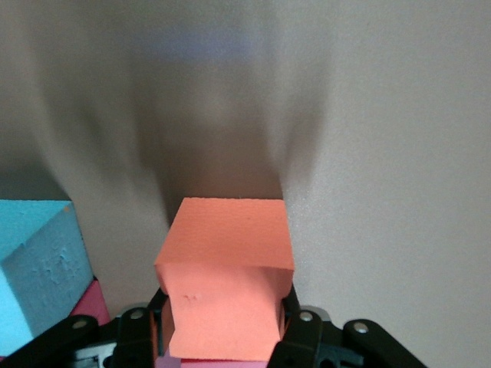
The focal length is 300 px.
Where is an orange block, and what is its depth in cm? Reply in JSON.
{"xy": [224, 262], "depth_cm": 12.3}
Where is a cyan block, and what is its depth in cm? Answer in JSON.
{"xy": [44, 266], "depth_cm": 15.7}
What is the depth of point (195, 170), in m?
0.17
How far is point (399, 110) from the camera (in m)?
0.15
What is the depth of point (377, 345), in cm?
9.7
